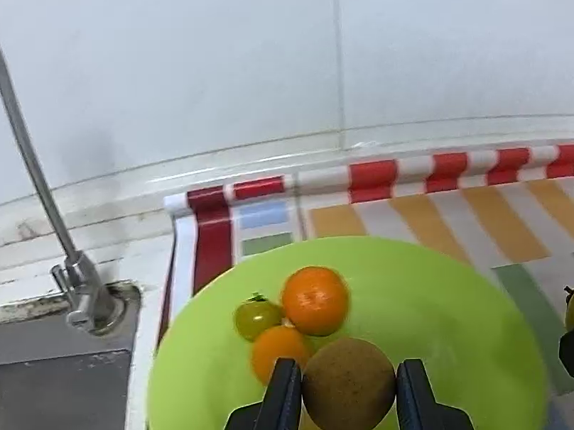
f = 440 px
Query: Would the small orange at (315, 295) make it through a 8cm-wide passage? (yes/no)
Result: Yes
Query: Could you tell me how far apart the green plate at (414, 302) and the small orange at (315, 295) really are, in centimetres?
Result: 7.0
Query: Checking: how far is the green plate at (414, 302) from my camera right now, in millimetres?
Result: 281
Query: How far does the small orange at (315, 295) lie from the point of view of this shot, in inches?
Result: 9.8
